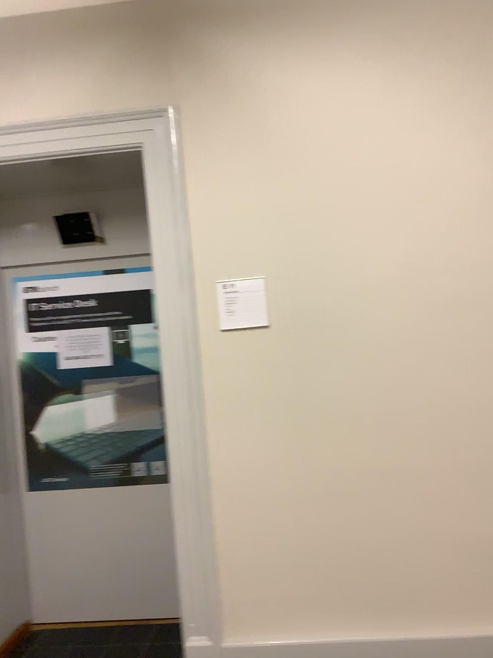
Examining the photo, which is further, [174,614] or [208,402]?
[174,614]

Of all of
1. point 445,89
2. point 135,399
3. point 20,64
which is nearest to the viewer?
point 445,89

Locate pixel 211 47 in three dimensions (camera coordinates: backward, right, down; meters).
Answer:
(-2.58, -0.15, -1.23)

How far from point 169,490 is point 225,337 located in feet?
2.50

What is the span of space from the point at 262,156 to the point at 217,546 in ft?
5.53

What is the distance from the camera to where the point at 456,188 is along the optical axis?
2488 millimetres

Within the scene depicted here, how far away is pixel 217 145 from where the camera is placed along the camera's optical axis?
258 cm

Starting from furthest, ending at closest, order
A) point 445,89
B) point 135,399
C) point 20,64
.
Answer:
1. point 135,399
2. point 20,64
3. point 445,89

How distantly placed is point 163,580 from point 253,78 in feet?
8.51

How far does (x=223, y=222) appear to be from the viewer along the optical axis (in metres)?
2.58

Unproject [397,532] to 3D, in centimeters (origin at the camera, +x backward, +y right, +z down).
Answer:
(-253, 63, 85)

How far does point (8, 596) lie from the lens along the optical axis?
3.13m

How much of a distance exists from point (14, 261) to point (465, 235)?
234 cm

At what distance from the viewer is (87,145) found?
2.58 metres

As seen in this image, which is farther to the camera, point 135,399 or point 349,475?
point 135,399

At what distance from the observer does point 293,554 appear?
8.46 feet

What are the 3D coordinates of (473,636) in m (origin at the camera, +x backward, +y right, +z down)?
(-2.48, 0.93, 1.26)

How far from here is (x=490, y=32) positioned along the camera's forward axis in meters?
2.46

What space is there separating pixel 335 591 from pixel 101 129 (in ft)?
7.27

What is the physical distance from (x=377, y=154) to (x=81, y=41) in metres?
1.40

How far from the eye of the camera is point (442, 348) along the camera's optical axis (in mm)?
2504

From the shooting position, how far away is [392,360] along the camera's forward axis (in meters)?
2.52

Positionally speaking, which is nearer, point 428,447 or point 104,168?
point 428,447
